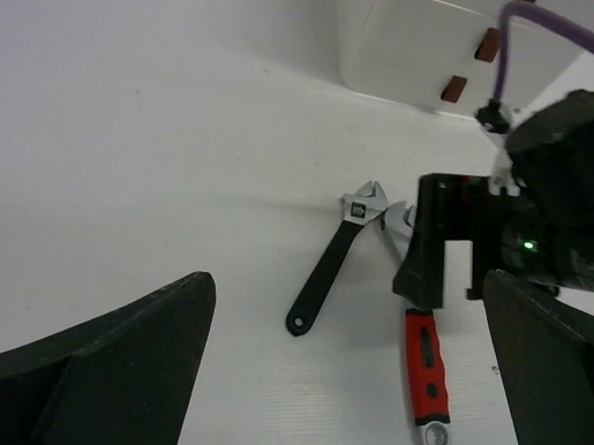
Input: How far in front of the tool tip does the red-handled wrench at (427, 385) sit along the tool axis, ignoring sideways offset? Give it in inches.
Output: About 2.7 inches.
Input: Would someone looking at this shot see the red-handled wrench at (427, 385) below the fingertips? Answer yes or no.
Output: Yes.
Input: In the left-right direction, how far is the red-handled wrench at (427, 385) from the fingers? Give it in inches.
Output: Right by 2.5 inches.
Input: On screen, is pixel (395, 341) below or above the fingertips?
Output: Below.
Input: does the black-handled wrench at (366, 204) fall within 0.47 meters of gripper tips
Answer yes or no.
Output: Yes.
